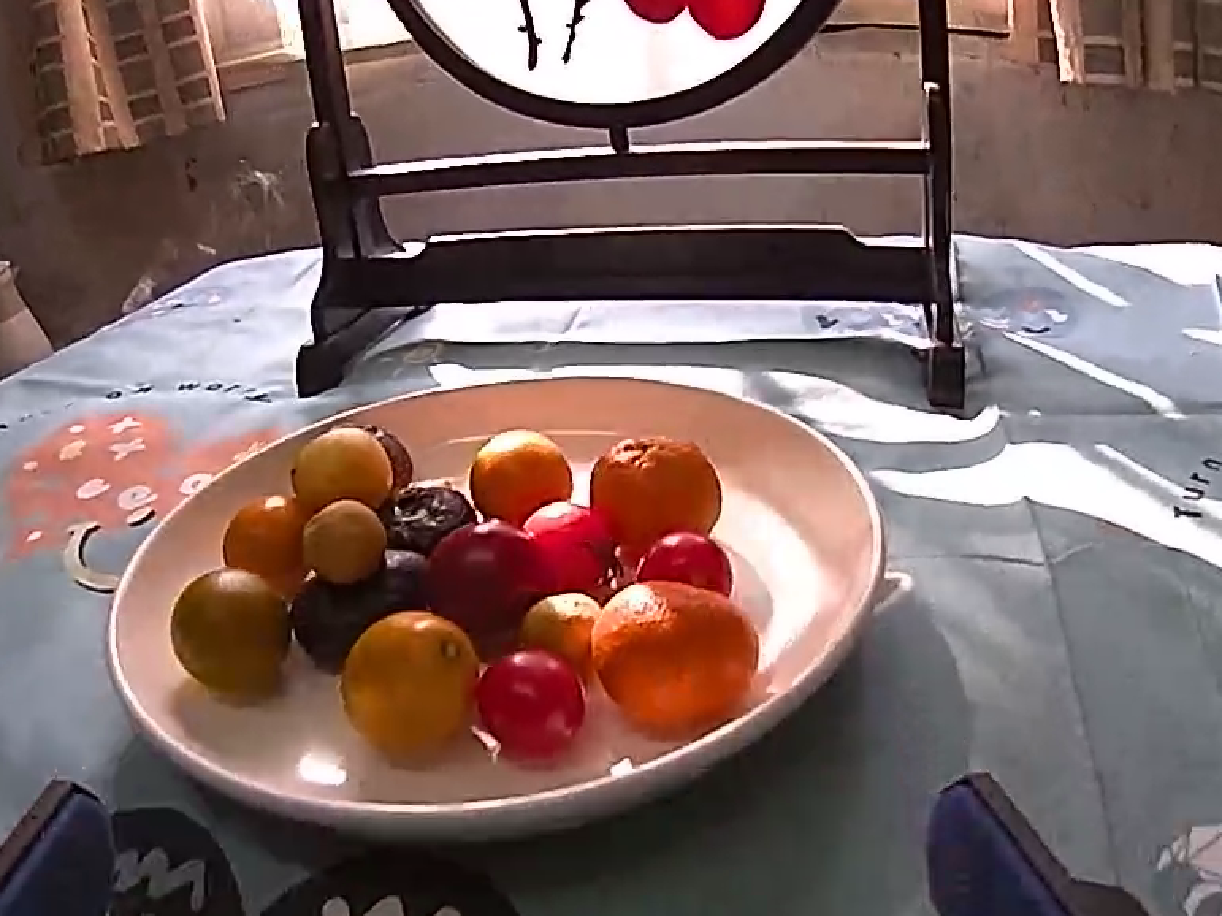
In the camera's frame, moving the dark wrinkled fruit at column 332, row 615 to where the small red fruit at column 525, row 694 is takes 60mm right, 16mm down and 44mm back.
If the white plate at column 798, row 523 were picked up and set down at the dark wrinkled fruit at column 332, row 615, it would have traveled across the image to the left.
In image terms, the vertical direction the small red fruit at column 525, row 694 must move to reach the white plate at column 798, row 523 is up.
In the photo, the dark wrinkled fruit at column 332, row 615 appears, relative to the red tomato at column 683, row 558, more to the left.
